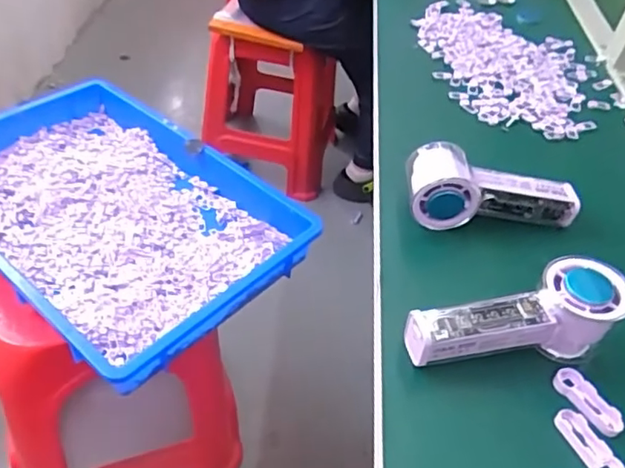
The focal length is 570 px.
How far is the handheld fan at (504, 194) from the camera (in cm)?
52.8
